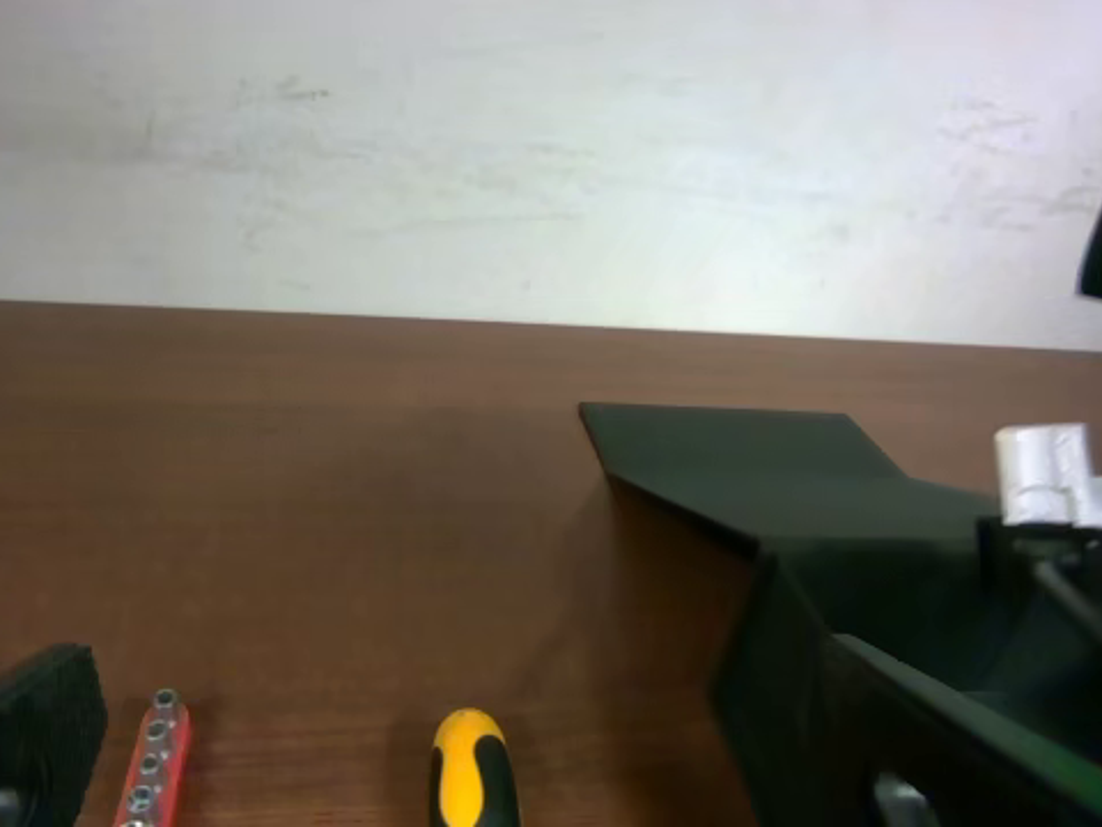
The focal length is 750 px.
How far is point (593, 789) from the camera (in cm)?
27.3
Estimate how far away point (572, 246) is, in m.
0.619
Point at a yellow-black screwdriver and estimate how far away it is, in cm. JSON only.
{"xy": [474, 791], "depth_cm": 23.4}
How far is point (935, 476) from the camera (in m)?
0.490
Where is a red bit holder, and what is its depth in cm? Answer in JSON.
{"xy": [164, 745], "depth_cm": 25.3}
